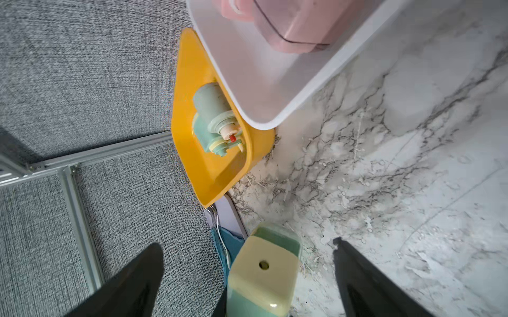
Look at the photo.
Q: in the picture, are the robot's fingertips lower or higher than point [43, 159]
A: In the picture, the robot's fingertips appear lower than point [43, 159].
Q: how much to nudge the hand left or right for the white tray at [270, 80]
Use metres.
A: That's 0.03 metres to the right.
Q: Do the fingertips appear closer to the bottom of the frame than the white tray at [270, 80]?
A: Yes.
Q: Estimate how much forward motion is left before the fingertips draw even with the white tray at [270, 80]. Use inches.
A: That'd be 8 inches.
